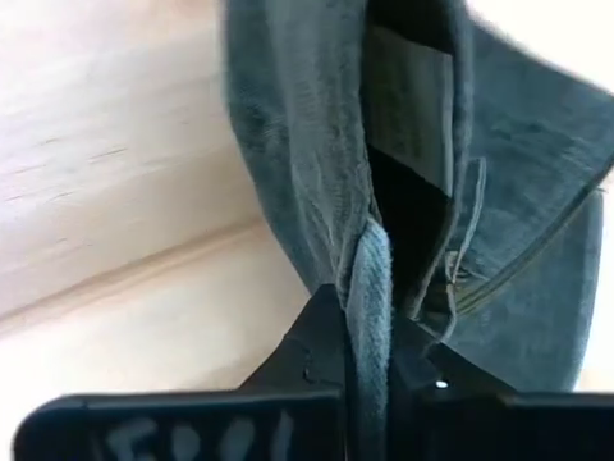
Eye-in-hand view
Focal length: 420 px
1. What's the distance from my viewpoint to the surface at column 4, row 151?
About 148 millimetres.
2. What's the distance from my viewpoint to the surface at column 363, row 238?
About 81 millimetres.
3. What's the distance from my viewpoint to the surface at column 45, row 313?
About 157 millimetres.
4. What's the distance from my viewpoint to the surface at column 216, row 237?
About 171 millimetres.
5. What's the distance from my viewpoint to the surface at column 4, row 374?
About 156 millimetres.
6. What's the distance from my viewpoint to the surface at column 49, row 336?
About 158 millimetres.
